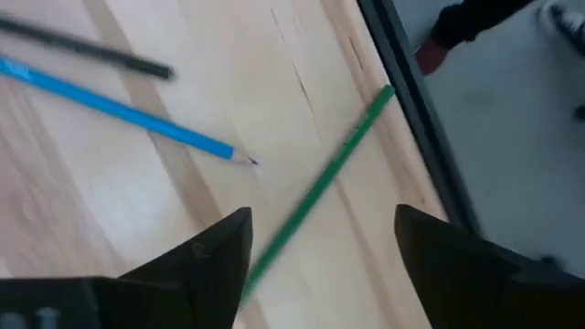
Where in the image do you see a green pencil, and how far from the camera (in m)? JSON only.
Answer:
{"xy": [320, 187], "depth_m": 0.173}

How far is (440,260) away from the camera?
78mm

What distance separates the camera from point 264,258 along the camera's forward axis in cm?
17.0

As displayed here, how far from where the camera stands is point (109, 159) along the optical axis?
0.155 metres

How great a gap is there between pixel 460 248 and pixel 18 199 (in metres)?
0.196

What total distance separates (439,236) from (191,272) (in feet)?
0.205

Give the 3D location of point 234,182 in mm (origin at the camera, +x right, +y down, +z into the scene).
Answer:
(-34, 9, 167)

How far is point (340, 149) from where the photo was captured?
178 millimetres

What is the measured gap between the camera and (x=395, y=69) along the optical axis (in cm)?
18.2

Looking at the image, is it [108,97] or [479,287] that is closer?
[479,287]

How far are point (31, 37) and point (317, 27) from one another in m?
0.149

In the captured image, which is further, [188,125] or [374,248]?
[374,248]

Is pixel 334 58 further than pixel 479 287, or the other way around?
pixel 334 58

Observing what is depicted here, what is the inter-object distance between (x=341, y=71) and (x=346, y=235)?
0.099m

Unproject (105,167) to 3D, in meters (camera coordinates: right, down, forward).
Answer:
(-0.100, 0.000, 0.155)

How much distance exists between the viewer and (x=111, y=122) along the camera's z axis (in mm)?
155

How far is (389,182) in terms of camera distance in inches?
7.24

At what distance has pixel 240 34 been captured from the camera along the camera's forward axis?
16.6 cm
